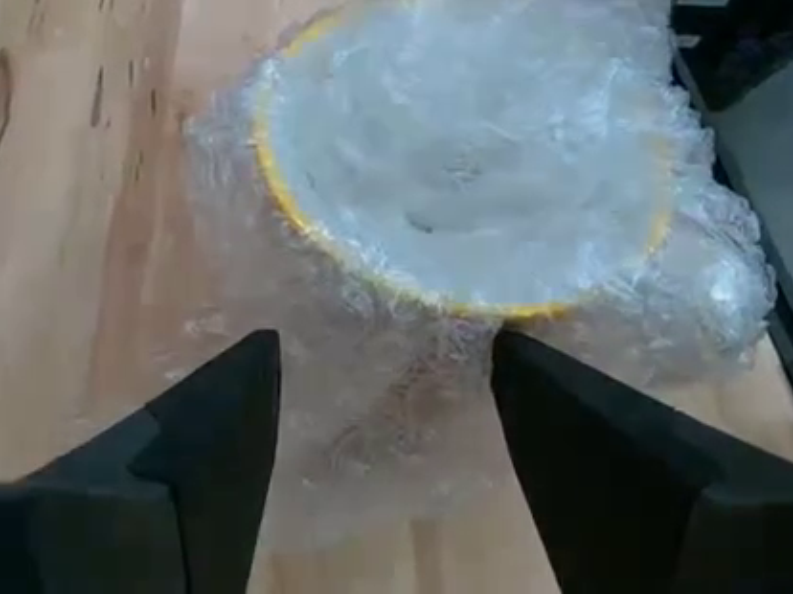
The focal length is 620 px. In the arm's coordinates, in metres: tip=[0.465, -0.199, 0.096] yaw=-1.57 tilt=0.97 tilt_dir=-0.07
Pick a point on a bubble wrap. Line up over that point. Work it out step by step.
Bubble wrap: pixel (454, 188)
Where the gripper would land: (395, 368)
Error right in the image ~ 0.010 m
Error up in the image ~ 0.030 m
Image right, in the arm's axes = (cos(yaw), sin(yaw)) = (cos(-1.57), sin(-1.57)) = (0.001, -1.000)
Image up, in the arm's axes = (-sin(yaw), cos(yaw)) = (1.000, 0.001)
Move = error right * image right + error up * image up = 0.010 * (0.001, -1.000) + 0.030 * (1.000, 0.001) = (0.030, -0.010) m
New position = tip + move = (0.465, -0.199) + (0.030, -0.010) = (0.495, -0.209) m
Distance to move = sqrt(0.030**2 + (-0.010)**2) = 0.032 m
Lined up already (within 0.02 m)? 0.032 >= 0.02, so no
